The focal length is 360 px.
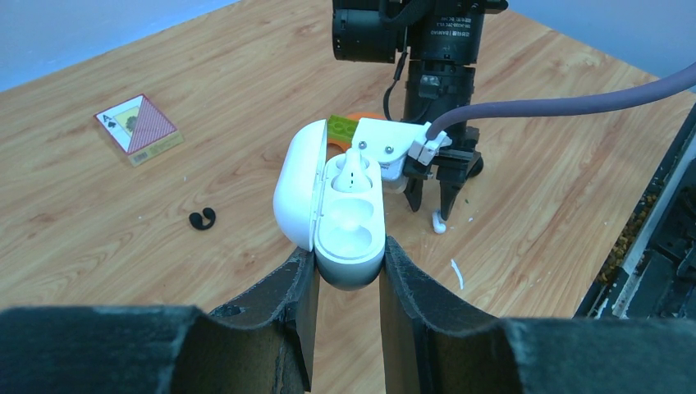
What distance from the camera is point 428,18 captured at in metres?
0.272

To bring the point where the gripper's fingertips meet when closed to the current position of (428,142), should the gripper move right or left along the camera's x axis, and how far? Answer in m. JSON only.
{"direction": "right", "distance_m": 0.047}

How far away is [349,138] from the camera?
0.423 meters

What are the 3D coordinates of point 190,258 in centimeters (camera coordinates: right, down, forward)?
(-16.7, 5.9, 35.9)

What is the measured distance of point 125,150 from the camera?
408 mm

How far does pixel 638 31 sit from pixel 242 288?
0.765 metres

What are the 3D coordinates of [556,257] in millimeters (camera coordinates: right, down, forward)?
(222, 63, 388)

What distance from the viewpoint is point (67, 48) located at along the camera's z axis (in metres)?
0.514

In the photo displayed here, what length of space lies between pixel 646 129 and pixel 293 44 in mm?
557

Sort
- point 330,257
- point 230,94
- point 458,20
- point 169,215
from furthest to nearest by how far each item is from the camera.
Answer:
point 230,94, point 169,215, point 458,20, point 330,257

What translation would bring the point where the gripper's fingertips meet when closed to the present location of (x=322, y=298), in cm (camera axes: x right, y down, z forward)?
(-3.0, 7.8, 19.6)

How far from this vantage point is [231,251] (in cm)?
36.6

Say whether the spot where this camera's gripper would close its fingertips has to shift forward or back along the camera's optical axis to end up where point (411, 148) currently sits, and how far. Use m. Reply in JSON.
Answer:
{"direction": "forward", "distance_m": 0.075}

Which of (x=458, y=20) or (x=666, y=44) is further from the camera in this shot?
(x=666, y=44)

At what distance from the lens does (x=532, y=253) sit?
0.388 meters

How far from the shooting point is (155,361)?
3.2cm

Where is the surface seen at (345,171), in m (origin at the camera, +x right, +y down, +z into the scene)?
(-0.003, -0.011, 0.136)

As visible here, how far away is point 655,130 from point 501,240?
13.50 inches

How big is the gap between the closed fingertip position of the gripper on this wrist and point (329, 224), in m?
0.031

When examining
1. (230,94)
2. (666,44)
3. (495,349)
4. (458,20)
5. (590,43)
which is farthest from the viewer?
(590,43)

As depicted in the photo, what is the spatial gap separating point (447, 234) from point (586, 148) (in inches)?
10.25

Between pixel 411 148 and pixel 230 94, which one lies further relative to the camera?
pixel 230 94

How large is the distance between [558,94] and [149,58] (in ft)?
2.082

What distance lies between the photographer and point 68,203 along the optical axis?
0.386 meters

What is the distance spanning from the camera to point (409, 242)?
0.387m

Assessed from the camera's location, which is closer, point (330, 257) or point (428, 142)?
point (330, 257)

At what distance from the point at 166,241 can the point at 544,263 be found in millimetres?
403
